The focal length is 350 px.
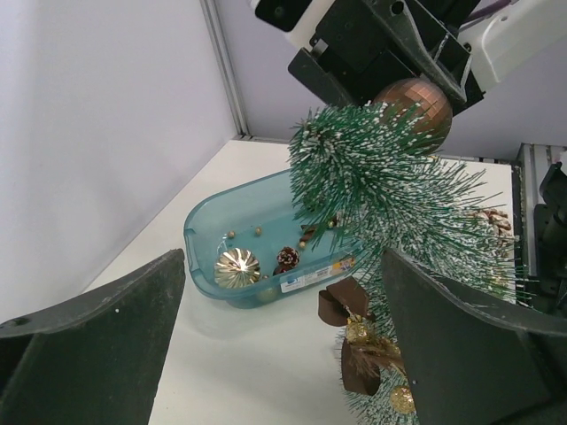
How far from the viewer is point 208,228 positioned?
25.67 inches

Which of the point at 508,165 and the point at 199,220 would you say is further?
the point at 508,165

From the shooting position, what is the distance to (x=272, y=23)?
28.3 cm

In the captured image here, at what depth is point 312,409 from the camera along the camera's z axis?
0.436 metres

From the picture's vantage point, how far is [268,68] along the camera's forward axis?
2.948 feet

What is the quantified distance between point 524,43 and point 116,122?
657mm

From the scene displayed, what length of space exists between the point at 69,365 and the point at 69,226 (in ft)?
2.123

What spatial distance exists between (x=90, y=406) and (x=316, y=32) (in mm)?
276

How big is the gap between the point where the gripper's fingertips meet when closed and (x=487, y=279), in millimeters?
106

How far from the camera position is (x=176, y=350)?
53.0 cm

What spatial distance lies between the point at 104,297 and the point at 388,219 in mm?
114

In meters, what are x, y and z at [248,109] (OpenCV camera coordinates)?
(-0.111, -0.310, 1.011)

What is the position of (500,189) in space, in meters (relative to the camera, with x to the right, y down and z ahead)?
(0.419, -0.050, 0.673)

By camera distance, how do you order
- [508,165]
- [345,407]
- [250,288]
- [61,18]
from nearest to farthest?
[345,407]
[250,288]
[61,18]
[508,165]

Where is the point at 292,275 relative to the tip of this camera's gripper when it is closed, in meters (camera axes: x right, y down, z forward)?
(0.011, 0.072, 0.362)

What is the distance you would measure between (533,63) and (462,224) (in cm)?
69.8

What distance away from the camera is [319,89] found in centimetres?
27.3

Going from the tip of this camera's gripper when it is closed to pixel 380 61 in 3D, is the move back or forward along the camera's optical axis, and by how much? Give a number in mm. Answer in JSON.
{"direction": "forward", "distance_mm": 115}

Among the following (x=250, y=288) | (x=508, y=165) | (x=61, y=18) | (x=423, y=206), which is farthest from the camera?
(x=508, y=165)

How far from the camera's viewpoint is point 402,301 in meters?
0.124

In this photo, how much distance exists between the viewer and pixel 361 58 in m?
0.267

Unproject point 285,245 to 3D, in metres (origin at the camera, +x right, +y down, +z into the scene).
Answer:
(-0.002, 0.057, 0.652)

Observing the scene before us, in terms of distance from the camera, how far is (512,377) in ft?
0.211

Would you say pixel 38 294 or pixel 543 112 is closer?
pixel 38 294

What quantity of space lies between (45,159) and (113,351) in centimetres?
60.6

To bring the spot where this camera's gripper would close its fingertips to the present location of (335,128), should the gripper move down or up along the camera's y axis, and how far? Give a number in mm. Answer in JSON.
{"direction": "up", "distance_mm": 52}
